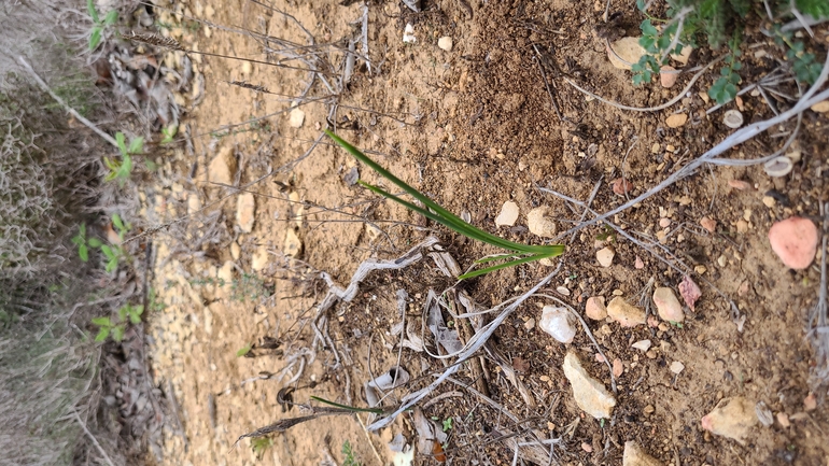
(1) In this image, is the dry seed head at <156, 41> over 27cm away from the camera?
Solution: yes
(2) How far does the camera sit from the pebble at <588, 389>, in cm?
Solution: 41.5
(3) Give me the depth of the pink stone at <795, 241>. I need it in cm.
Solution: 35.0
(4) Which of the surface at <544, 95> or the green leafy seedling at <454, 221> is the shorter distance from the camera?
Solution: green leafy seedling at <454, 221>
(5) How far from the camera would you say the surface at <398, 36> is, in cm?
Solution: 49.5
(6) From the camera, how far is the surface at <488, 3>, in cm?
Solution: 44.8
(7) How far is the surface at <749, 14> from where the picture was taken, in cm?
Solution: 35.5
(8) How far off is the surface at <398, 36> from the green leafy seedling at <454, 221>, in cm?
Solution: 18.9
